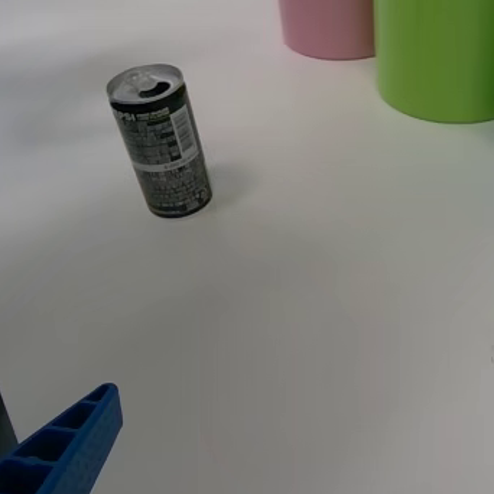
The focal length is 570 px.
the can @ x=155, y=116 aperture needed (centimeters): 5
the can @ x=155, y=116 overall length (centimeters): 11
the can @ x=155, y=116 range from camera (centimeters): 36
